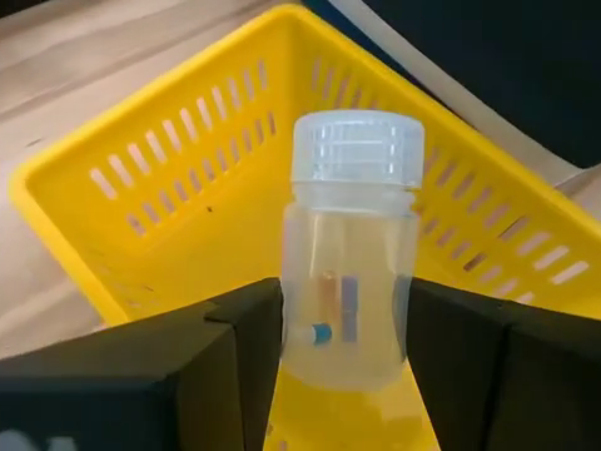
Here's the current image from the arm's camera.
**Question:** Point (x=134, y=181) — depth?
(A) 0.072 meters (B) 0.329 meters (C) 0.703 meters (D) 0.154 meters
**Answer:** (D)

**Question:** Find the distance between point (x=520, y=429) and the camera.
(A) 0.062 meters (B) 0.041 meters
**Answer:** (A)

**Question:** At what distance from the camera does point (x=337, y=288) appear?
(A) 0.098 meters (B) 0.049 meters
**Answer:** (A)

